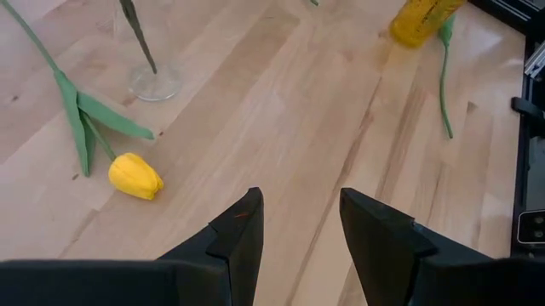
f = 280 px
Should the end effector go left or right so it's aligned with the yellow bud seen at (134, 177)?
Left.
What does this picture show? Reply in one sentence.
A robot gripper's black fingers are held over a light wooden table with a yellow tulip, a clear glass vase and a yellow container on it.
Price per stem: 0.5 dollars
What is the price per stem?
The price per stem is 0.5 dollars.
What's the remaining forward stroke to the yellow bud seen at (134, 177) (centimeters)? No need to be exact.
Roughly 12 centimetres.
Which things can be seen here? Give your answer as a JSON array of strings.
["yellow tulip", "clear glass vase", "green stems", "yellow container", "wooden table", "black gripper fingers"]
